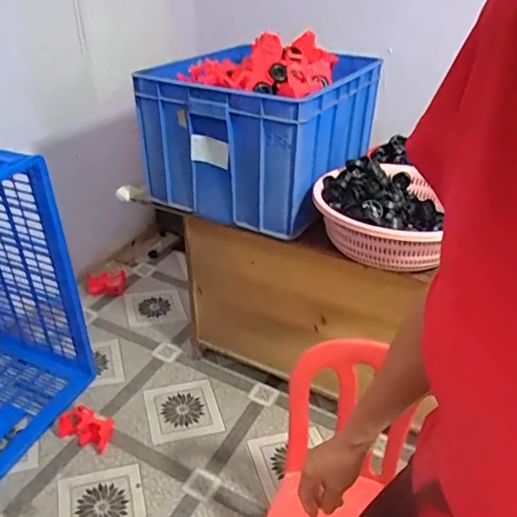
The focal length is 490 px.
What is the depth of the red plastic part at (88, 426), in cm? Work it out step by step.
Edge pixels: (60, 415), (111, 437)
True size ~ 16.8 cm
Apparent size = sqrt((111 - 60)**2 + (437 - 415)**2) = 56 px
Distance = focal length * true size / apparent size = 490 * 16.8 / 56 = 147.0 cm
